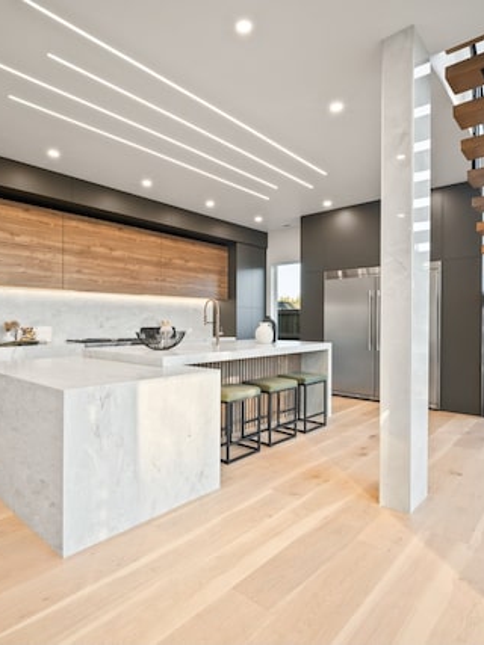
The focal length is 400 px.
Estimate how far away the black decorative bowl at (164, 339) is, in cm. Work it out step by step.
Edges: (136, 337), (185, 337)
True size ≈ 38.8 cm
Size in the image = 185 - 136 = 49 px
Depth = focal length · true size / size in the image = 400 · 38.8 / 49 = 316.7 cm
